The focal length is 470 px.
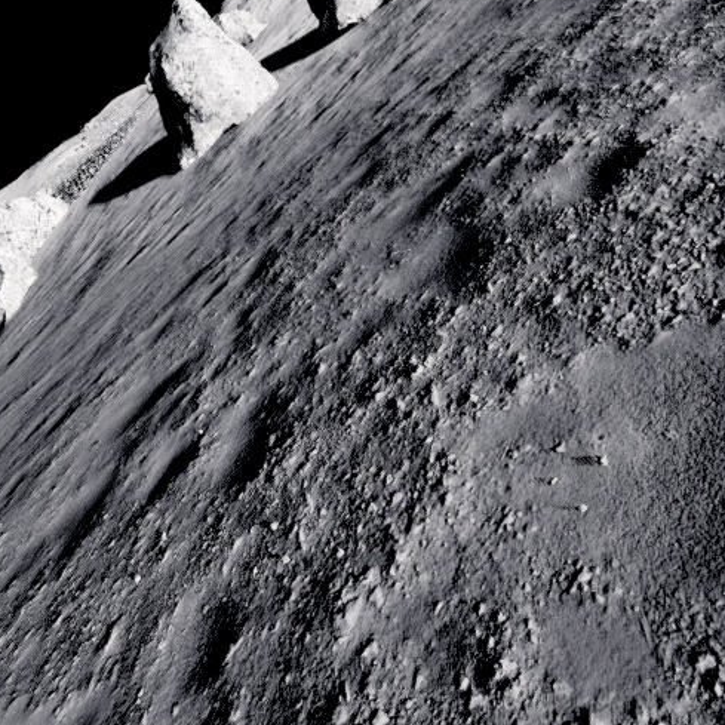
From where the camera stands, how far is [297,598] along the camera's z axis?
225 cm

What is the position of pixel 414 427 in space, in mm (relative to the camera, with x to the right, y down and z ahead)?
(295, 378, 2660)

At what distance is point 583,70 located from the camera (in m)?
5.21

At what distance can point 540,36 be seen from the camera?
285 inches

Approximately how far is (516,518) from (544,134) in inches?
156

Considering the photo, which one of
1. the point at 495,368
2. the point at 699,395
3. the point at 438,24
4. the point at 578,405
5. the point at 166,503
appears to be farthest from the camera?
the point at 438,24

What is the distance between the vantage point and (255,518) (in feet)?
9.53

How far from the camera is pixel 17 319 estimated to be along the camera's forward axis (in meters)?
27.4

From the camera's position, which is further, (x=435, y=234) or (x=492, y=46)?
(x=492, y=46)

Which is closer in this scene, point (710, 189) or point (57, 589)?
point (710, 189)

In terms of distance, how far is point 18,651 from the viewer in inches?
133

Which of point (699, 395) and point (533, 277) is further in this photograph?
point (533, 277)

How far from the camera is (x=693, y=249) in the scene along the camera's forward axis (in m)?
2.44

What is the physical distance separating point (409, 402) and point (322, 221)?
470 cm

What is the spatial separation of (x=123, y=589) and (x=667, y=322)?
12.1 feet

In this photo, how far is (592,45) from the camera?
562cm

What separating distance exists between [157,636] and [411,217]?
4244 mm

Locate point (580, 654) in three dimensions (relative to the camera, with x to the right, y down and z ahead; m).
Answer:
(0.69, 0.93, 1.43)

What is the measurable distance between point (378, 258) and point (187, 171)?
823 inches

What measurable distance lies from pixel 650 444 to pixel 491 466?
0.64m

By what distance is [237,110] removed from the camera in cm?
2213

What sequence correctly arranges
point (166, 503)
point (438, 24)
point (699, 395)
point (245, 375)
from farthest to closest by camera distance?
point (438, 24), point (245, 375), point (166, 503), point (699, 395)

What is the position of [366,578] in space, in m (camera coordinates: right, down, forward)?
(0.02, 1.00, 2.10)
